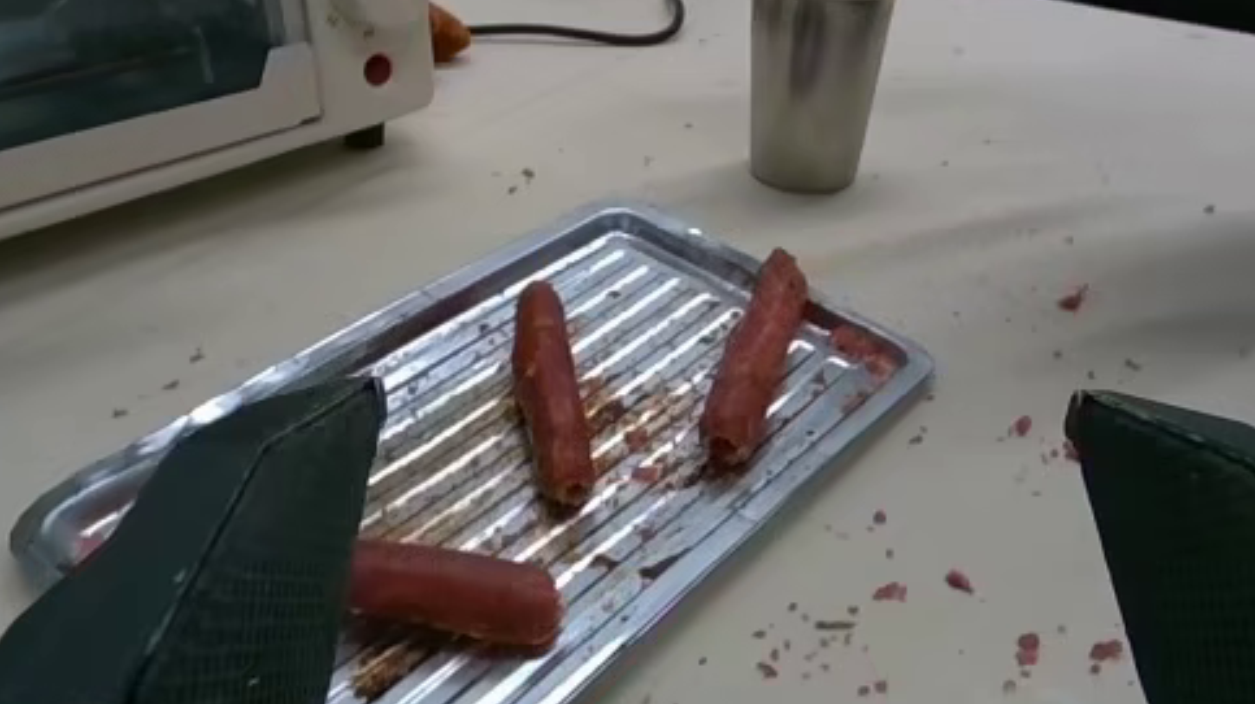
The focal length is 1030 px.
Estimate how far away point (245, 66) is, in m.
0.38
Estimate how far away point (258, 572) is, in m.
0.07
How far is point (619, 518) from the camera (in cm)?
26.5
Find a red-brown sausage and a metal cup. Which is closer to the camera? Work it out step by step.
Red-brown sausage: at (752, 364), depth ≈ 30.0 cm
Metal cup: at (817, 16), depth ≈ 40.7 cm
Comparison: 30.0 < 40.7
Answer: red-brown sausage
